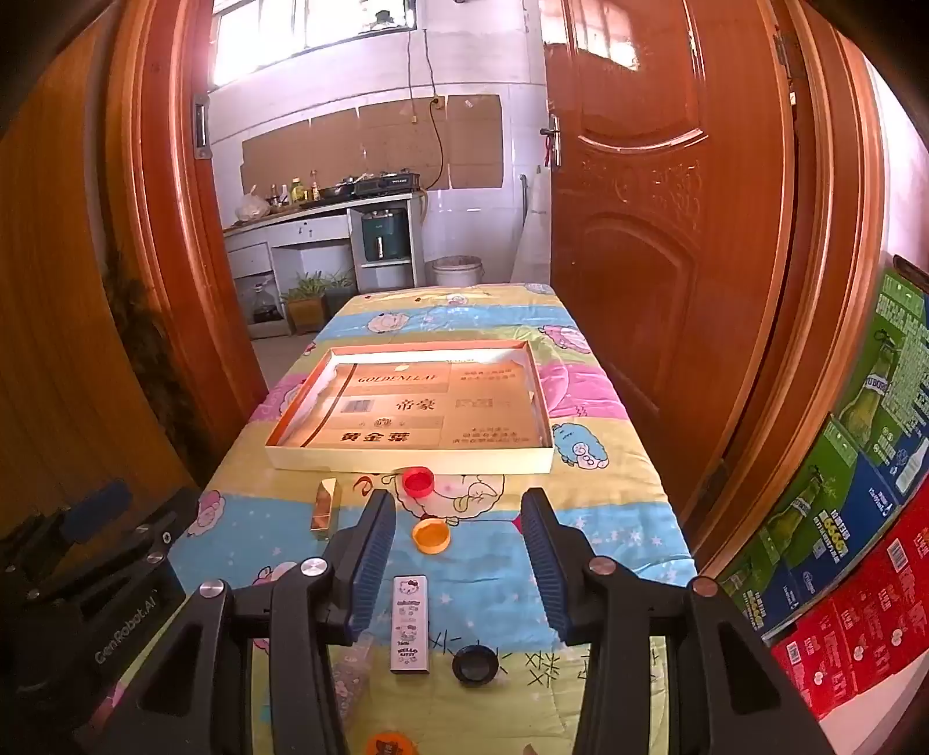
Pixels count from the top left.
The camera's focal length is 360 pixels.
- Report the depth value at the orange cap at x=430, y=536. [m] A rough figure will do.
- 0.28 m
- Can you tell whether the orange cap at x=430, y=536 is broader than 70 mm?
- no
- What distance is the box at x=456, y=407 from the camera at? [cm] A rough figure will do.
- 43 cm
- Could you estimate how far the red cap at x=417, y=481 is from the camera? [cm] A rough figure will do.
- 34 cm
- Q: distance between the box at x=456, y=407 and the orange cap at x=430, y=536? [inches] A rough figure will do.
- 7 in
